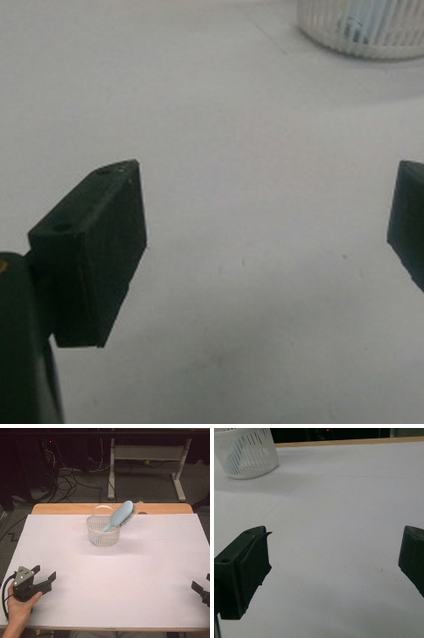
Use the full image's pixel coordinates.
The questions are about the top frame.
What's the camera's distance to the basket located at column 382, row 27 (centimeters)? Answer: 25.1
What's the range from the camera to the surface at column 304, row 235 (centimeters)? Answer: 16.3
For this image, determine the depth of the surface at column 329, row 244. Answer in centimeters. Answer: 16.0
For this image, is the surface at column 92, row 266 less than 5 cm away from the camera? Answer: no
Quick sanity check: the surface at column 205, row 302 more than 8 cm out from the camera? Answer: yes
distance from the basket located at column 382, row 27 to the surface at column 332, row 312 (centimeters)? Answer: 21.1
